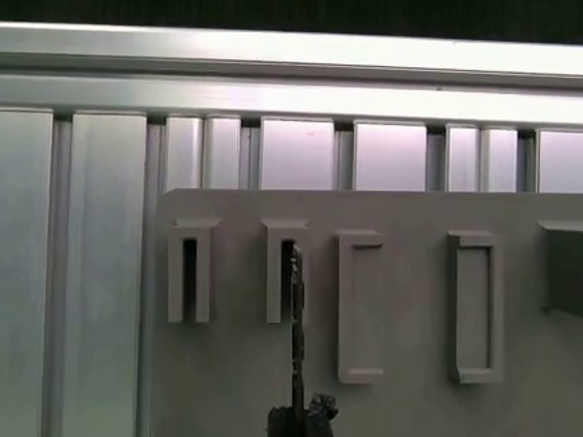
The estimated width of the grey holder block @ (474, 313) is 2.0 cm.
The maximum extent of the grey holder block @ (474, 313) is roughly 5.9 cm.
